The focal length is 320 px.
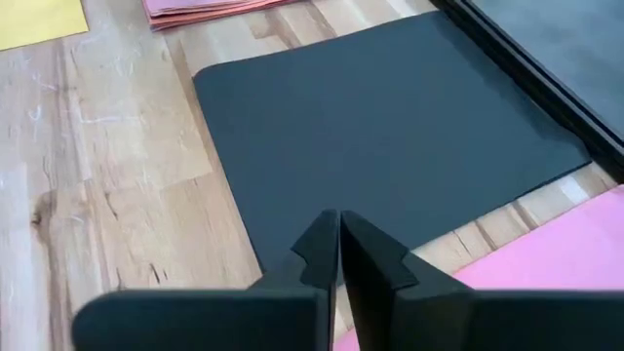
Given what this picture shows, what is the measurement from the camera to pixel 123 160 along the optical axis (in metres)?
0.254

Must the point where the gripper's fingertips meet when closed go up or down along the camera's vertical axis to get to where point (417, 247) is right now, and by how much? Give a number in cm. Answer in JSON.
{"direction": "down", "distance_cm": 3.4}

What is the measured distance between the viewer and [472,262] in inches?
9.05

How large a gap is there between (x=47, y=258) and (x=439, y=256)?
0.899 ft

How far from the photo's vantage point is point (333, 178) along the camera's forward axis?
0.842ft

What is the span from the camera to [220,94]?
0.294 metres

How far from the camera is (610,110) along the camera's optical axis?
305 millimetres

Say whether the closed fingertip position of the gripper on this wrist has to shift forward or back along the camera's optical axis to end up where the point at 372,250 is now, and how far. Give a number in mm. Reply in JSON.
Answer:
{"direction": "back", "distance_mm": 34}

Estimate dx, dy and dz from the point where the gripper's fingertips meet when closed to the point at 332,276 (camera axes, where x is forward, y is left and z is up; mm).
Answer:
(-46, 6, -2)

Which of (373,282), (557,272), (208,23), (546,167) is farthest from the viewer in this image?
(208,23)

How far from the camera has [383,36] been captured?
34.9cm

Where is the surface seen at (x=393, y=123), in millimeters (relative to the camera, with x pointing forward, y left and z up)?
(290, -75, 48)

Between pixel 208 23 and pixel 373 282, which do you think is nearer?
pixel 373 282

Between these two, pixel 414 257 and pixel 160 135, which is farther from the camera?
pixel 160 135

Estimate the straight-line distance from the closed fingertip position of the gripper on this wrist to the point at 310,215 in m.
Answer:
0.132

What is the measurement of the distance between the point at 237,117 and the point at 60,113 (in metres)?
0.153

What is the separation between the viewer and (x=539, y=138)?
0.291 meters

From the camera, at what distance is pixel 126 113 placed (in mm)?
277

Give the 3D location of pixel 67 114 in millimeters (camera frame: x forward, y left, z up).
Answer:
(272, 212, 54)

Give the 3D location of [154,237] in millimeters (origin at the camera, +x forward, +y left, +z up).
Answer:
(225, 112, -44)

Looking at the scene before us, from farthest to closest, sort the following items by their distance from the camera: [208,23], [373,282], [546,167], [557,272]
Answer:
1. [208,23]
2. [546,167]
3. [557,272]
4. [373,282]

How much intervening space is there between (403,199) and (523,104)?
0.575ft

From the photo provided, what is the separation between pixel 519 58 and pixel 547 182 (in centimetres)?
14.2

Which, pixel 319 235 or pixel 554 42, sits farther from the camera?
pixel 554 42

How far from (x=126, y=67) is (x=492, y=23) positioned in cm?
39.0

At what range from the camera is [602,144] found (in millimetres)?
280

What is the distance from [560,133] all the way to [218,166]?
315 mm
